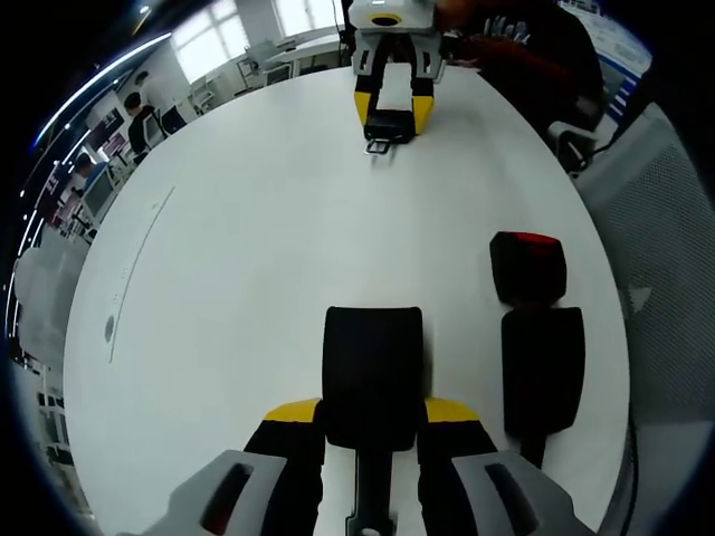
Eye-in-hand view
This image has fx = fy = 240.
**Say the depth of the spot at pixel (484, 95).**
274 mm.

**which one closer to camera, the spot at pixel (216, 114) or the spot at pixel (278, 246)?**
The spot at pixel (278, 246).

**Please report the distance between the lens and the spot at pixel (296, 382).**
140 mm.

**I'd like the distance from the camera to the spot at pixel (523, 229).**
164 mm.

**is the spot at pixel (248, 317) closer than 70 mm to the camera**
No.

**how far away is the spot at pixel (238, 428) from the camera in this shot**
129 mm.

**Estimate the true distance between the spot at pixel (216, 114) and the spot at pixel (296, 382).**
690 mm.

